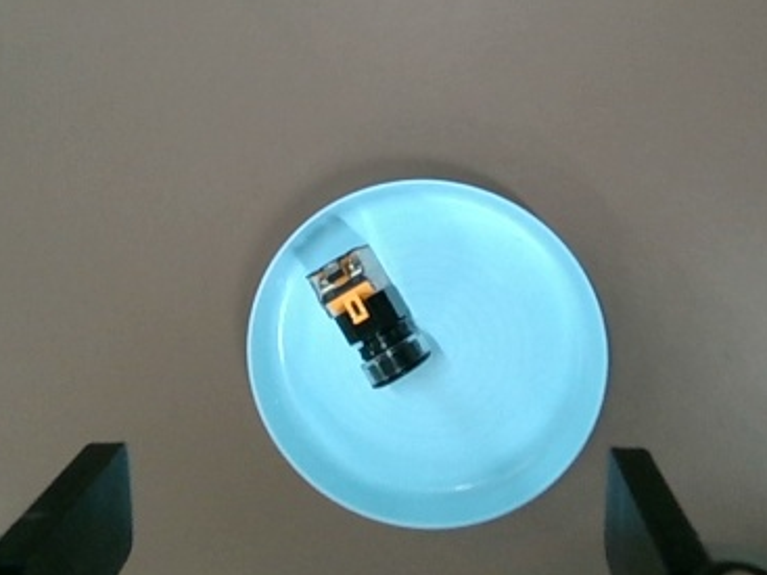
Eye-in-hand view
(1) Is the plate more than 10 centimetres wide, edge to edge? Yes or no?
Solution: Yes.
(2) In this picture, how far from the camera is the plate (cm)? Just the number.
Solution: 43.6
